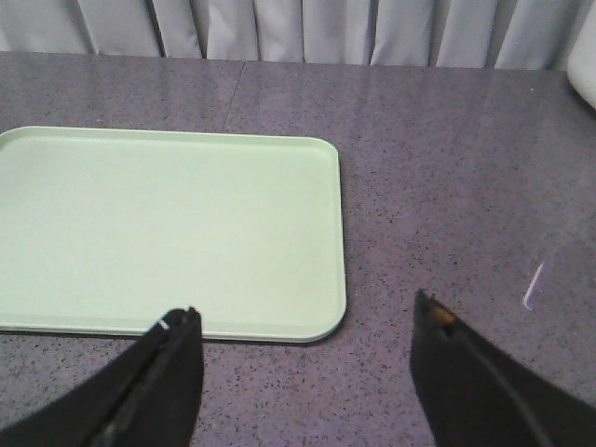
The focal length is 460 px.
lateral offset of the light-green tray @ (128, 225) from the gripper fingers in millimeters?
155 millimeters to the left
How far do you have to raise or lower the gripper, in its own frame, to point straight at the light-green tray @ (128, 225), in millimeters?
86 millimeters down
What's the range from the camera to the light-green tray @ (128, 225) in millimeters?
416 millimeters
